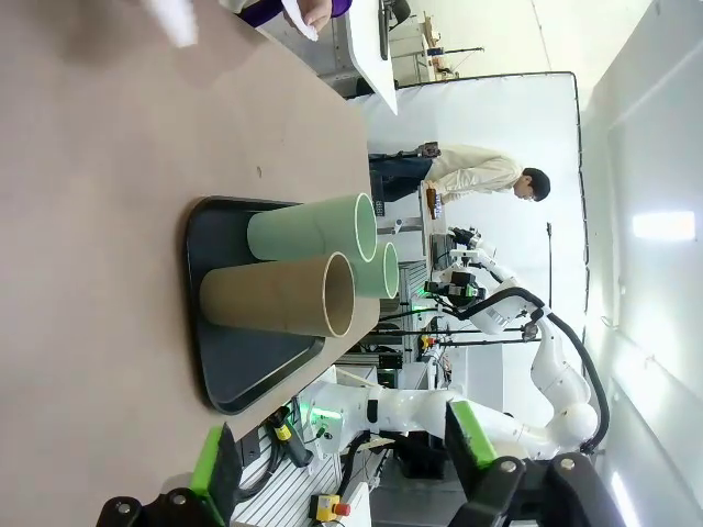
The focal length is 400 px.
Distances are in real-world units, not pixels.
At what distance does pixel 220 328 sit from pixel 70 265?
0.21 m

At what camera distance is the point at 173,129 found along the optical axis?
15.15 inches

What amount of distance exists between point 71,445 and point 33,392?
0.188 feet

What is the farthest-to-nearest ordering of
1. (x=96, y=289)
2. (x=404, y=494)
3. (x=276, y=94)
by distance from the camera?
(x=404, y=494) > (x=276, y=94) > (x=96, y=289)

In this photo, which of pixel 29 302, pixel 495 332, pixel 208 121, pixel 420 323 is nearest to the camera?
pixel 29 302

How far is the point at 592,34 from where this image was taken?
3.14 metres

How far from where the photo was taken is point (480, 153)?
250.9 cm

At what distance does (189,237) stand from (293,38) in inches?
109.25

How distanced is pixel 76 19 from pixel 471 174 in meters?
2.53

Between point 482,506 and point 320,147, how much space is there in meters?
0.77

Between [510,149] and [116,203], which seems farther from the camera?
[510,149]

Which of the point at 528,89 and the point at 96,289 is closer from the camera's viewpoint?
the point at 96,289

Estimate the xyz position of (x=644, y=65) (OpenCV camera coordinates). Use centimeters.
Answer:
(225.8, -155.3, 210.6)

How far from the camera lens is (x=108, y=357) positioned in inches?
11.78

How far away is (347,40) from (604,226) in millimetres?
3245

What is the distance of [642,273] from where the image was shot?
2658 millimetres

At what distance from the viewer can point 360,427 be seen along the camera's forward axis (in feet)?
3.11

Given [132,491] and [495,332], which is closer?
[132,491]

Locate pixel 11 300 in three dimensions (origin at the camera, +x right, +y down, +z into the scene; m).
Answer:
(-0.240, 0.021, 0.214)

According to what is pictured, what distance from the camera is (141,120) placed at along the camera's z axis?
34.0 centimetres

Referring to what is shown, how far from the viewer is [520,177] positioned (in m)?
2.46

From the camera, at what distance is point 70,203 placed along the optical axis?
267mm

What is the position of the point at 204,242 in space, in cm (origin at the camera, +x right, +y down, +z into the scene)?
(-16.1, -3.2, 43.6)
